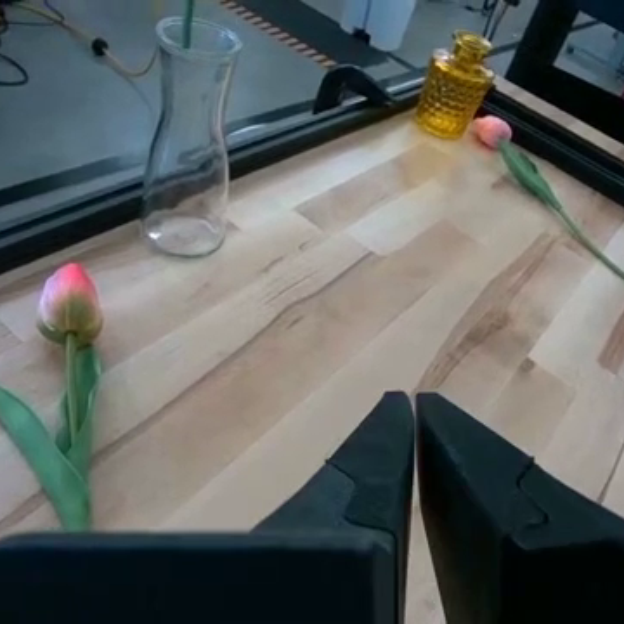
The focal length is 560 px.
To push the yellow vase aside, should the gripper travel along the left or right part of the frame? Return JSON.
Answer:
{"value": "right"}
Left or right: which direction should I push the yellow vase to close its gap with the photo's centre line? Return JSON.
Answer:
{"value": "left"}
